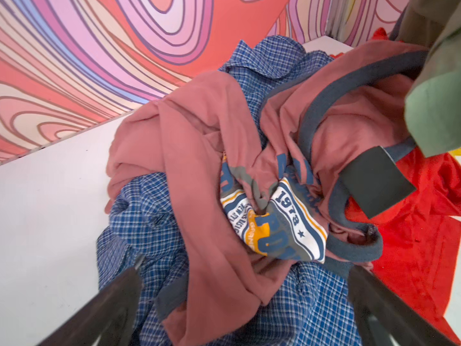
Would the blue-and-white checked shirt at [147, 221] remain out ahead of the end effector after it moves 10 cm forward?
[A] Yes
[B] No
B
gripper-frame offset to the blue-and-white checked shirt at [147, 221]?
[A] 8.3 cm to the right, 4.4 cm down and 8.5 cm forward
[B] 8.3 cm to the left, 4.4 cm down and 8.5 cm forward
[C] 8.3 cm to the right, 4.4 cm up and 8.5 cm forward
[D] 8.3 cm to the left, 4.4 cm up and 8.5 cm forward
B
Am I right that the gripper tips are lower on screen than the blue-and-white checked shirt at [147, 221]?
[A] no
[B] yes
B
